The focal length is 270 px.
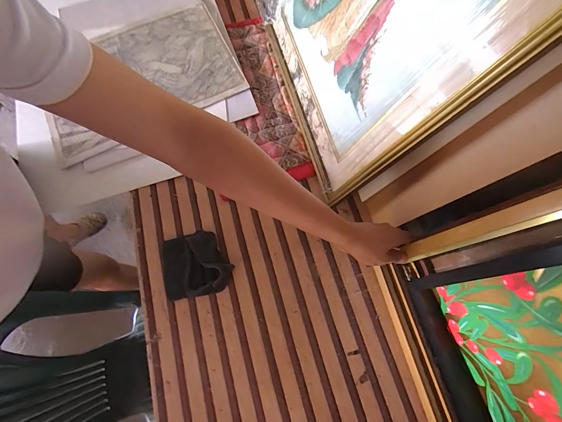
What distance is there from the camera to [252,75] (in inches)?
26.39

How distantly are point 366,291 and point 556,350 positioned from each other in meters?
0.255

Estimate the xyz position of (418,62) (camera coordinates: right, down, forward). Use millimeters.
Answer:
(190, -205, 368)

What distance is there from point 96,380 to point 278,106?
823 millimetres

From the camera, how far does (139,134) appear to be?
267mm

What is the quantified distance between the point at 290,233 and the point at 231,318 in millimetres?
198

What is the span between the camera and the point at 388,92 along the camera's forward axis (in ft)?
1.354

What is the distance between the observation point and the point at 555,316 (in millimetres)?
306

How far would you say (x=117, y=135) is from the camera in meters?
0.265

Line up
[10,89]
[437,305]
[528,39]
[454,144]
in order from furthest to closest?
[437,305]
[454,144]
[528,39]
[10,89]

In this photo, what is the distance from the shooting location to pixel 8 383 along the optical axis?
50.0 cm

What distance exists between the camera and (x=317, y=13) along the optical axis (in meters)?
0.539

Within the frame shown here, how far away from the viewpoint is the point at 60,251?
0.632 meters

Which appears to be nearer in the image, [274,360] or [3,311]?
[3,311]

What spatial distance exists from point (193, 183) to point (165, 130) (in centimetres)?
33.0

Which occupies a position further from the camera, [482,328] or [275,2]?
[275,2]

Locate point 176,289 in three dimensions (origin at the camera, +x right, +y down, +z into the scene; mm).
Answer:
(-199, 149, 511)

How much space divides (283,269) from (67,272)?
1.716 feet

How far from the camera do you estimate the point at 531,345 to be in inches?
13.10

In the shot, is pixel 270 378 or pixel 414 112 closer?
pixel 414 112

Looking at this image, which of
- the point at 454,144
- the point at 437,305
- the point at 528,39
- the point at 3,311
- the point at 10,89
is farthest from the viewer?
the point at 437,305

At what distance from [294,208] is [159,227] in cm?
35.5

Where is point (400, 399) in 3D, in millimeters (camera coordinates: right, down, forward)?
(203, 321, 454)
